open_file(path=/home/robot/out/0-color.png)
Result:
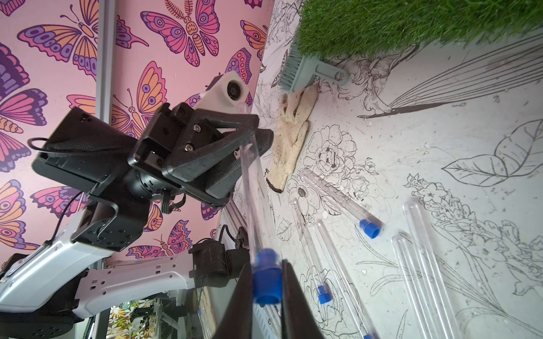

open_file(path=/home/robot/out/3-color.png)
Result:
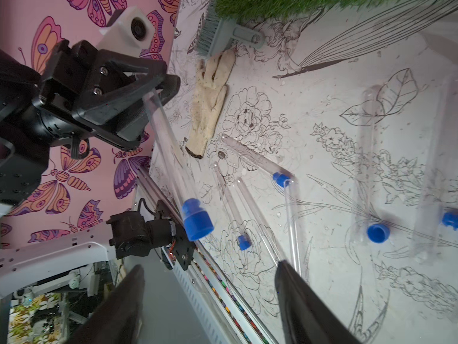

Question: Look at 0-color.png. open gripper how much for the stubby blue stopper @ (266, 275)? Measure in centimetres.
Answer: 1.2 cm

